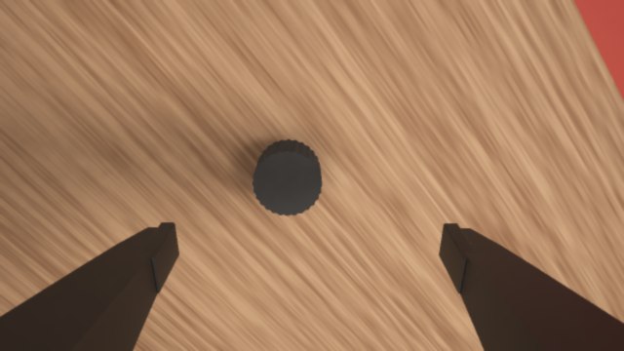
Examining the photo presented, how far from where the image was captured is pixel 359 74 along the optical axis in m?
0.193

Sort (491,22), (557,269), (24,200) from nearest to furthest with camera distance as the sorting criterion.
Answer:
(491,22)
(24,200)
(557,269)

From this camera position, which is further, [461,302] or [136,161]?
[461,302]

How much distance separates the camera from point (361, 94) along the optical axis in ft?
0.642

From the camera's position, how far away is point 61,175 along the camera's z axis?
0.678ft

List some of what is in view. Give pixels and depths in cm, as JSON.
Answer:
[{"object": "cap", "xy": [288, 177], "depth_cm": 18.8}]

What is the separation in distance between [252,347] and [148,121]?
0.485 ft

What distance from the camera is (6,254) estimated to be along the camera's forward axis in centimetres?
22.2

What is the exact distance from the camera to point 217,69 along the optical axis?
0.190 m

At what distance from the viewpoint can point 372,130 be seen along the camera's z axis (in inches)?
7.96

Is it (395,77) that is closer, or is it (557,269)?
(395,77)

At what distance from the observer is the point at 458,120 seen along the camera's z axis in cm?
20.1

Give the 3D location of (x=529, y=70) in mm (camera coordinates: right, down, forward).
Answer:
(104, -50, 194)

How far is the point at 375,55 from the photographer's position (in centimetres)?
19.0

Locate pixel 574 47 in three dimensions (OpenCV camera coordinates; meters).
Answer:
(0.124, -0.060, 0.190)

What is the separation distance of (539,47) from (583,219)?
0.100m

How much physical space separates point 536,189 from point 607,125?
46 millimetres

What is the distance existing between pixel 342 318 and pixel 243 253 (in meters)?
0.073
